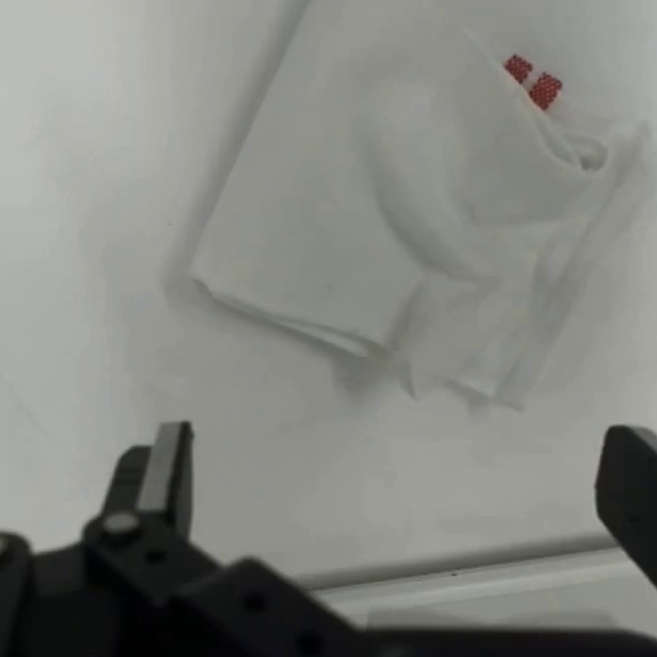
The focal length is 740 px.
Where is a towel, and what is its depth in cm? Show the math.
Position in the image: (420, 199)
Opposite edges: (256, 114), (587, 272)
Span in pixels = √((587 − 256)² + (272 − 114)²) = 367 px
Physical span ≈ 17.2 cm
Depth = focal length × physical span ÷ span in pixels = 740 × 17.2 ÷ 367 = 34.7 cm
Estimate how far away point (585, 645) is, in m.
0.094
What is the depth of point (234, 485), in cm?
41.3
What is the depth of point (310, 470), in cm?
40.7
